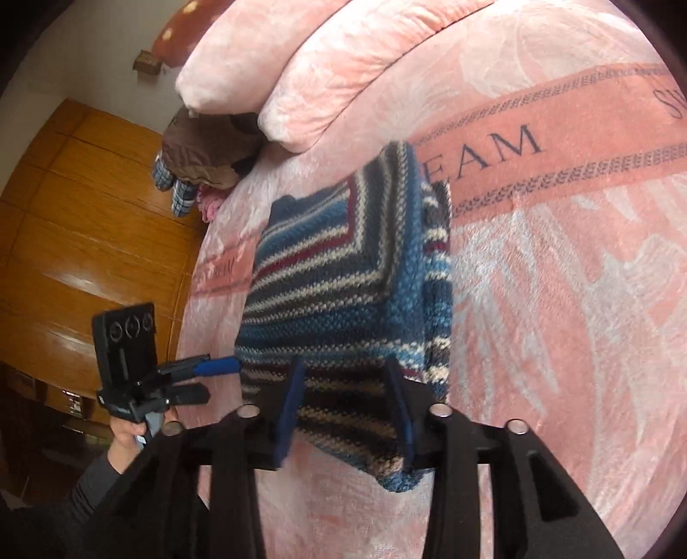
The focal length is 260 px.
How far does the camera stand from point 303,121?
405 mm

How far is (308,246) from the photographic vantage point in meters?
0.235

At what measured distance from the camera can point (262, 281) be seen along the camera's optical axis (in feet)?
0.904

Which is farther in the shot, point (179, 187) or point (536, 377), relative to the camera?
point (179, 187)

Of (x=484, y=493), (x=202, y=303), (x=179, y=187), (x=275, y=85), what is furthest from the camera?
(x=179, y=187)

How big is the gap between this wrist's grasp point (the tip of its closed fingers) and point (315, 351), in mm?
63

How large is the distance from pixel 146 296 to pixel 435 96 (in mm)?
2137

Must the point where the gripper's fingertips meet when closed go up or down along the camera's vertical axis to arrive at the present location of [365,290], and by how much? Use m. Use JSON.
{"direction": "up", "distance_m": 0.038}

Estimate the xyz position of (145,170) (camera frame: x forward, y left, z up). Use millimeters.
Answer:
(1603, 1689, 1049)

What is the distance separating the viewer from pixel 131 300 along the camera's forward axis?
1.518 metres

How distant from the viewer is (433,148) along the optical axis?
0.756ft

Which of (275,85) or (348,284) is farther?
(275,85)

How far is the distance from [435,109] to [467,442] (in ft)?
1.070

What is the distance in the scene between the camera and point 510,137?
16.8cm

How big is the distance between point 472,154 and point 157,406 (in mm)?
376

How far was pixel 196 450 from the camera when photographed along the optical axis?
61 millimetres

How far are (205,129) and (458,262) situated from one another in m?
0.865

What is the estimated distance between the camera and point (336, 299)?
19.2 cm

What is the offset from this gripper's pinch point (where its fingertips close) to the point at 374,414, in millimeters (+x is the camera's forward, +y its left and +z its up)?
(4, -16, -30)

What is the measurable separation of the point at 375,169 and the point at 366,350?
147mm

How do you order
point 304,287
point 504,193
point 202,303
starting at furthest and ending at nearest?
point 202,303
point 304,287
point 504,193

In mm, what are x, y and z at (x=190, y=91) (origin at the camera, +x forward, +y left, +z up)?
(317, 280, 369)

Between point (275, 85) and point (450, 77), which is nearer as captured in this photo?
point (450, 77)

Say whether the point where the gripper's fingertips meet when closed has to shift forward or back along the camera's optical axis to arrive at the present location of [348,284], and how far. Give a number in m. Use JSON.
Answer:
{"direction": "forward", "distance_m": 0.059}

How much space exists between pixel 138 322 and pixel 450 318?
24.2 cm

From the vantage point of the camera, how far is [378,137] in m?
0.308

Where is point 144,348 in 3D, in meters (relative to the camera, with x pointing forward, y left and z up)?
(0.180, 0.174, -0.049)
